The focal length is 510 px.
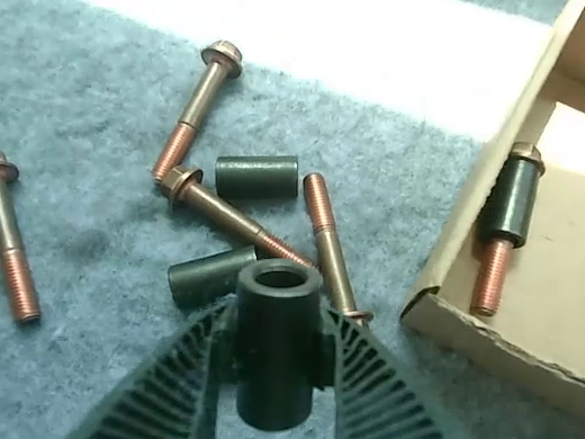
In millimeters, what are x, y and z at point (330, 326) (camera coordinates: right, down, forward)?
(9, 25, 117)

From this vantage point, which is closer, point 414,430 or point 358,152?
point 414,430

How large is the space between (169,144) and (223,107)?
0.03 meters

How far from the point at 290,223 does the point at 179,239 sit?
4.8cm

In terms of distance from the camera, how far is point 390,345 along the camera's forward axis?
0.649 feet

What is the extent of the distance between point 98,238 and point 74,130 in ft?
0.18

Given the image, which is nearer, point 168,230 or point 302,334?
point 302,334

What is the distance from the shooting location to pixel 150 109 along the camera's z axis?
0.24 metres

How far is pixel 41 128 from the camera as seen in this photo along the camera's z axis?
0.24 meters

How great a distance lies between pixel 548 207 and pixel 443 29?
0.11 meters

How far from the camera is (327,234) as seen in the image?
0.21 metres

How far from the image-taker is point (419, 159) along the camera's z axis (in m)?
0.23

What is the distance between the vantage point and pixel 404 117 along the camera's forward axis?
240 millimetres

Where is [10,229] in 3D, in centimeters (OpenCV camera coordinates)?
(-11.5, 0.4, 21.0)

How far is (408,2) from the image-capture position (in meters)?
0.27

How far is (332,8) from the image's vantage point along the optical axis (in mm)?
268

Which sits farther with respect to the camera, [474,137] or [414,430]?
[474,137]

